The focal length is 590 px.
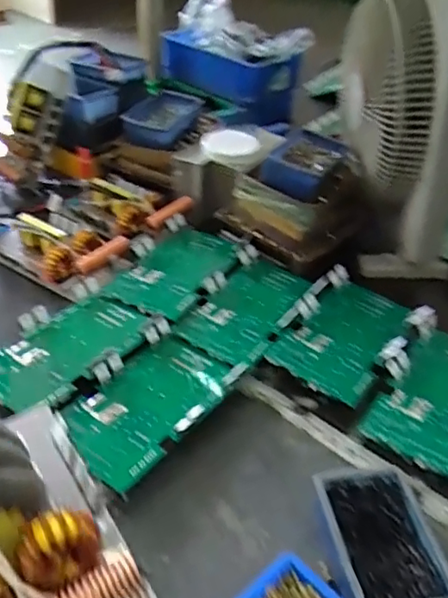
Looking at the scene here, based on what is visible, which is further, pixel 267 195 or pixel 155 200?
pixel 155 200

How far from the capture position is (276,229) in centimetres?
93.6

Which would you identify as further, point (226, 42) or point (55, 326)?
point (226, 42)

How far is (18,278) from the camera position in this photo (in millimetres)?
892

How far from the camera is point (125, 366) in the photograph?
72.1 centimetres

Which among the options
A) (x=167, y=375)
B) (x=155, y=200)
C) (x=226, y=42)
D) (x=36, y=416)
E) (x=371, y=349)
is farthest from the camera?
(x=226, y=42)

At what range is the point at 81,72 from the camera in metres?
1.138

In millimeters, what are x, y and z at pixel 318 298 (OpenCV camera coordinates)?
(136, -1, 860)

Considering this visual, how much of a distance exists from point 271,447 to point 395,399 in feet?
0.547

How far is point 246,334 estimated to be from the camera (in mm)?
796

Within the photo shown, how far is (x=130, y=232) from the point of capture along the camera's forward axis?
38.40 inches

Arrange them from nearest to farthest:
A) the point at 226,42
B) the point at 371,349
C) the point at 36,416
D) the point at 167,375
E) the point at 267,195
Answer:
the point at 36,416 < the point at 167,375 < the point at 371,349 < the point at 267,195 < the point at 226,42

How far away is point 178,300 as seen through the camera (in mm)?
827

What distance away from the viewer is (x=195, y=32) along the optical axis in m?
1.434

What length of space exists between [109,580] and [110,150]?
2.977 ft

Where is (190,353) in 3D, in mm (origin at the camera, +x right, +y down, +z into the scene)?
(-44, 71, 762)

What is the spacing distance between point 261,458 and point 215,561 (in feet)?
0.463

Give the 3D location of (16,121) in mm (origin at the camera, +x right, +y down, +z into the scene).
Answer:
(-388, -332, 1078)

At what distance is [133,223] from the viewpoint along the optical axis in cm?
97.3

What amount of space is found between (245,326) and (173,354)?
0.387 feet

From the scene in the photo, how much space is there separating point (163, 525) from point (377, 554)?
0.695 feet

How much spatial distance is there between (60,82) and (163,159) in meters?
0.276
